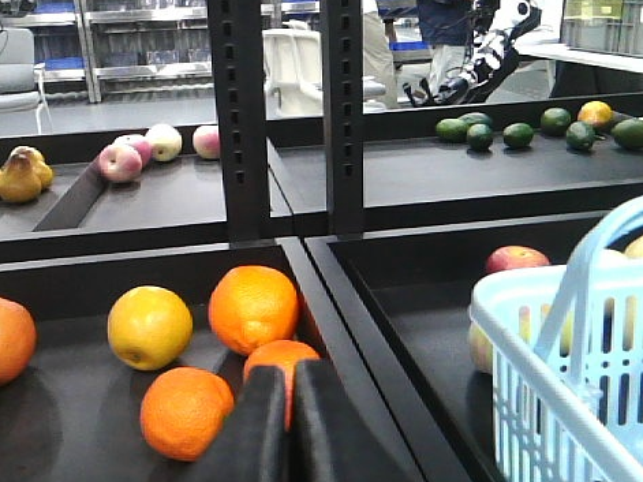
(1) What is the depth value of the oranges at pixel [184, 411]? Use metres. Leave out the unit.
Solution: 0.521
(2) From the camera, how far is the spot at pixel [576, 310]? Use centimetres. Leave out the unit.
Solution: 36.0
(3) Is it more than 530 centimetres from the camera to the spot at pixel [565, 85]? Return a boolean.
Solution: False
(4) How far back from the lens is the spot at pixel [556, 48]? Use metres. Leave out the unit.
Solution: 3.014
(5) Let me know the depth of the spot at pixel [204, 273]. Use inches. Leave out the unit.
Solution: 32.4
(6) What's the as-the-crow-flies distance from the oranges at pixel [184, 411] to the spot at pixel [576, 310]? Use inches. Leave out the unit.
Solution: 11.9
